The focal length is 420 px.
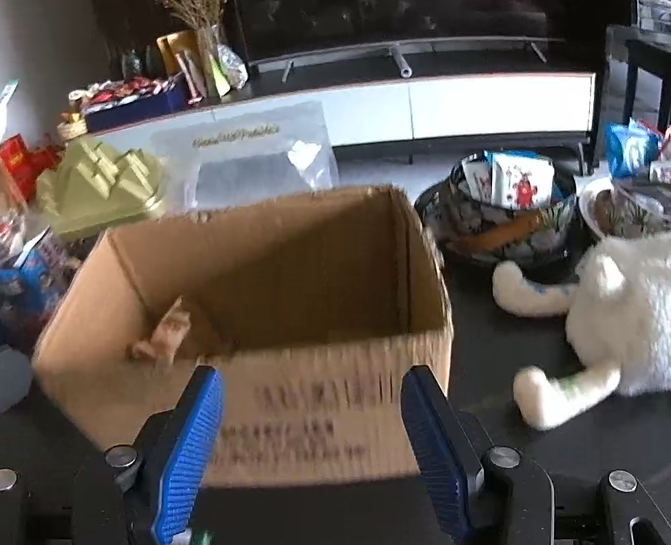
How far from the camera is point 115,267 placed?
31.2cm

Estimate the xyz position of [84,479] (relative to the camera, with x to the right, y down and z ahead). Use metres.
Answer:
(-0.048, 0.041, 0.064)

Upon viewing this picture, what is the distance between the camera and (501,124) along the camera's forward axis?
127.7cm

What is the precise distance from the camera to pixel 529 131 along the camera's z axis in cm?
128.6

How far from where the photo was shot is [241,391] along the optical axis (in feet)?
0.64

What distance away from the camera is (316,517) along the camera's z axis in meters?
0.26

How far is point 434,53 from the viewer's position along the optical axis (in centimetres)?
142.3

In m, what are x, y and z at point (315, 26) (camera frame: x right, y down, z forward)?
(-0.063, -0.900, 1.367)

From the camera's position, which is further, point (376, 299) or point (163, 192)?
point (163, 192)

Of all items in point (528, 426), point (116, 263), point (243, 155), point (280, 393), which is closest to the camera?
point (280, 393)

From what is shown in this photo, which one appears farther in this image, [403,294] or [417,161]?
[417,161]

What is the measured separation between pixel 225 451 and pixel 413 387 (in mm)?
177

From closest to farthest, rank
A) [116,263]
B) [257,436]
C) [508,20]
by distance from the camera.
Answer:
[257,436]
[116,263]
[508,20]

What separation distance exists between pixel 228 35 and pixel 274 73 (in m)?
0.23

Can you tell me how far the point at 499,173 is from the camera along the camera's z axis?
409mm

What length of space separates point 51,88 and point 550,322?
326.7 centimetres

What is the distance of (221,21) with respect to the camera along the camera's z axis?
4.340ft

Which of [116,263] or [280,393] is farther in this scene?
[116,263]

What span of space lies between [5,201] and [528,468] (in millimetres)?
2621

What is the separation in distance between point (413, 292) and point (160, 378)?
0.17 meters

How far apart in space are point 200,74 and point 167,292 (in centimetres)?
128.3

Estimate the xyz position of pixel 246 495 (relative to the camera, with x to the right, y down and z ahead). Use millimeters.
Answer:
(-64, 166, 279)

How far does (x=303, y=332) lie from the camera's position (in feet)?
1.23
